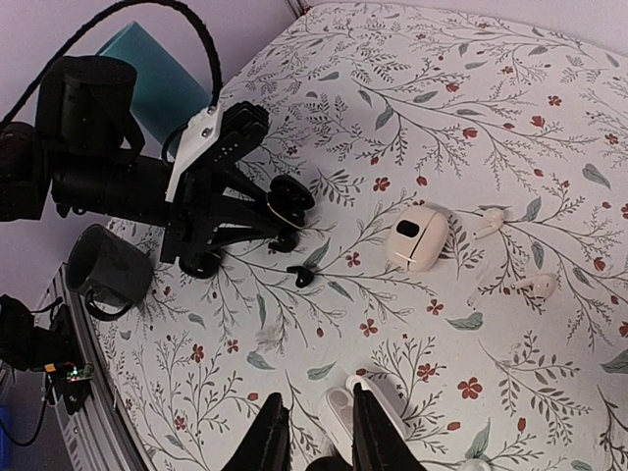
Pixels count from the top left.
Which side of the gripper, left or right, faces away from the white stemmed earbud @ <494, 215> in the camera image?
left

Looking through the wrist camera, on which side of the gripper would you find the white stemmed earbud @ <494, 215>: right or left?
right

